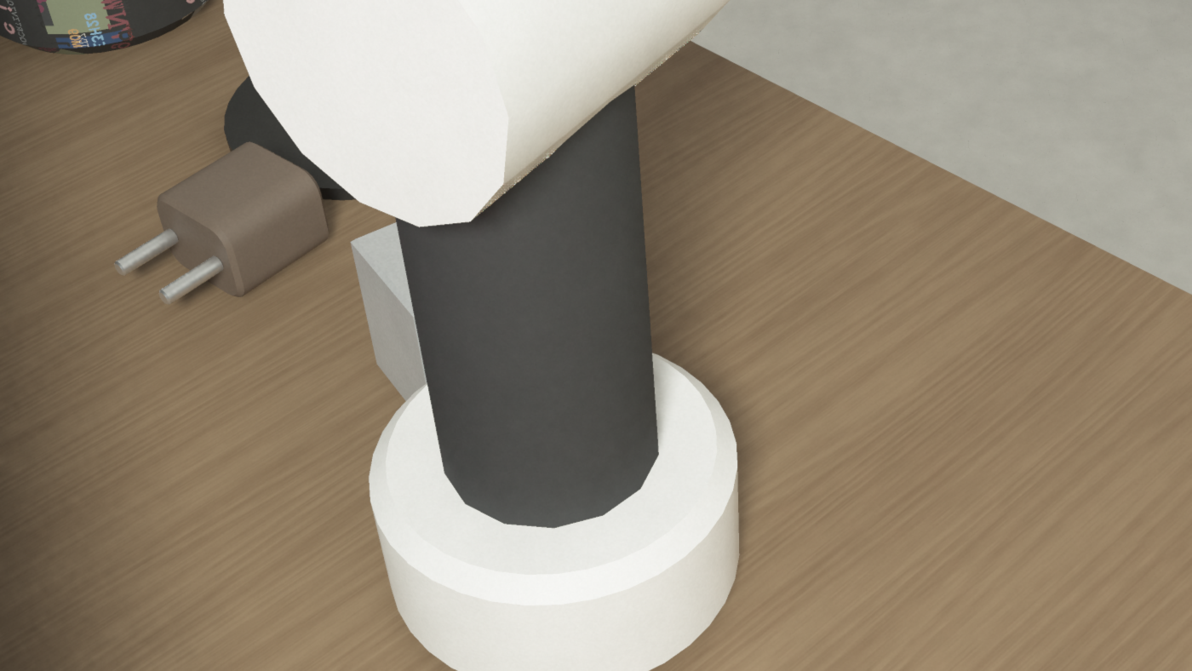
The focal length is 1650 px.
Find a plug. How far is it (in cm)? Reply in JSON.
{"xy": [236, 223], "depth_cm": 41.6}
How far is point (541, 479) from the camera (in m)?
0.307
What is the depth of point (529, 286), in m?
0.276
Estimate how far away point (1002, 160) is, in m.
1.986
